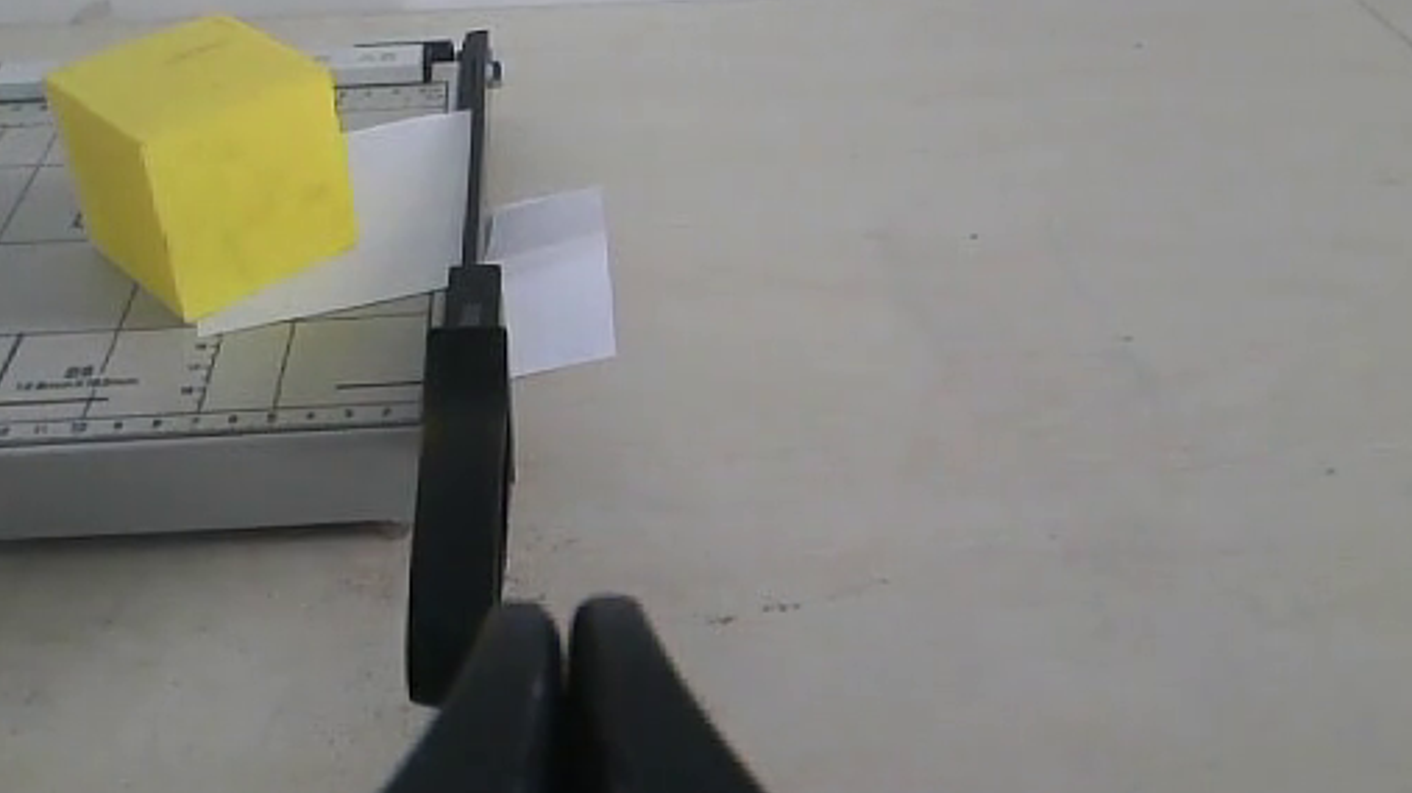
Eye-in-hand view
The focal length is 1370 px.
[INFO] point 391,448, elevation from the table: 3.3 centimeters
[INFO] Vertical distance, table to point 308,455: 3.2 centimeters
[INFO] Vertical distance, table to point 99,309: 3.8 centimeters
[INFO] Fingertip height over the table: 17.3 centimeters
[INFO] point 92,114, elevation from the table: 9.7 centimeters
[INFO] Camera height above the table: 27.0 centimeters
